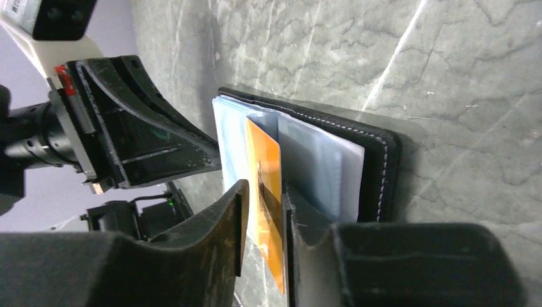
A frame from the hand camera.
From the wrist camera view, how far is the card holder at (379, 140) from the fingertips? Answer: ~7.5 cm
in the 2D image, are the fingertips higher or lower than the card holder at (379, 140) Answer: lower
